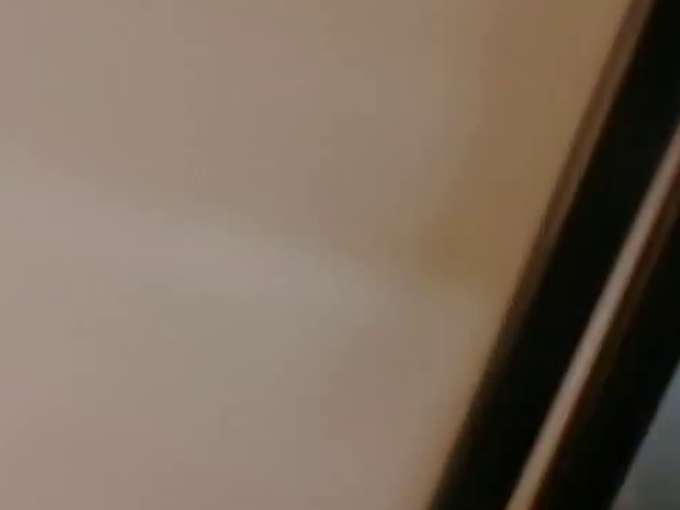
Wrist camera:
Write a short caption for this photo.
Blurry close-up of a pale surface beside a dark edge
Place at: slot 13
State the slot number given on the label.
The label gives slot 13.
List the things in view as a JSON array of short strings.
["plain beige surface", "black slanted bands", "thin light brown strip", "grey-blue patch"]
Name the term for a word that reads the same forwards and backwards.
A palindrome
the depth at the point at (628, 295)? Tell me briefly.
Roughly 10.6 cm.
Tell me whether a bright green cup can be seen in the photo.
No, there is no bright green cup in the photo.
